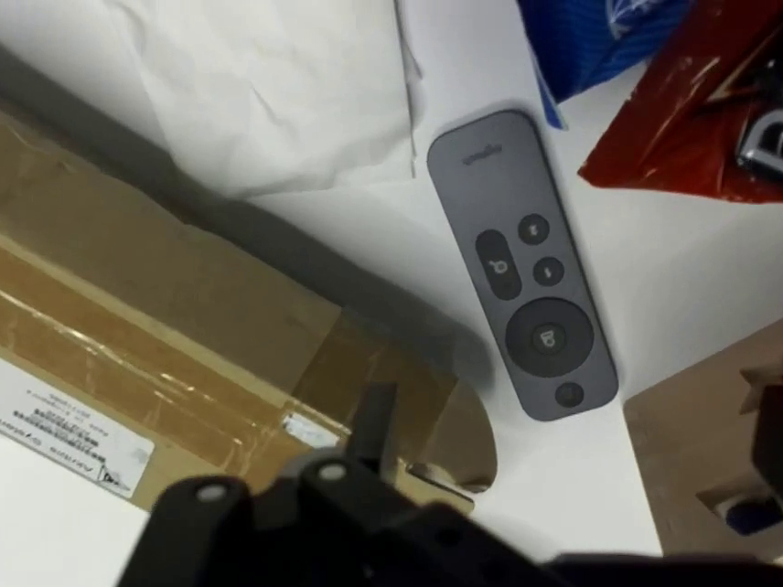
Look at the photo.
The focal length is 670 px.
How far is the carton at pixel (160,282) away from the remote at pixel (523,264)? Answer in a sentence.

Between the carton and the remote, the distance is 0.143 meters.

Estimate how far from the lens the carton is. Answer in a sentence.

The distance between the lens and the carton is 0.236 meters.

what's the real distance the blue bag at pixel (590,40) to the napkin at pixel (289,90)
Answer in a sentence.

Between the blue bag and the napkin, the distance is 0.124 meters.

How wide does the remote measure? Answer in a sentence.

Side to side, the width of the remote is about 0.047 meters.

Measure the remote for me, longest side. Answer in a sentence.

Lengthwise, the remote comes in at around 0.139 meters.

